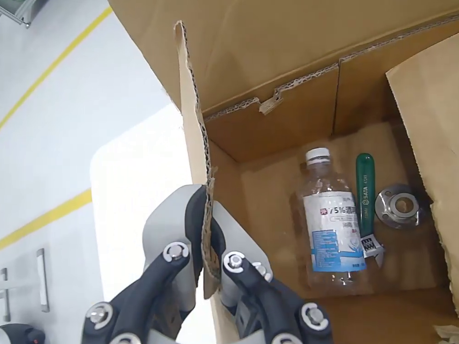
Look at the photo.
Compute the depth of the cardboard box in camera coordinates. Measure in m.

The cardboard box sits about 0.178 meters away.

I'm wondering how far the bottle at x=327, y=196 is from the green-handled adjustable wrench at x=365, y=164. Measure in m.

That's roughly 0.082 meters.

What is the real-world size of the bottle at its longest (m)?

Roughly 0.200 meters at its longest.

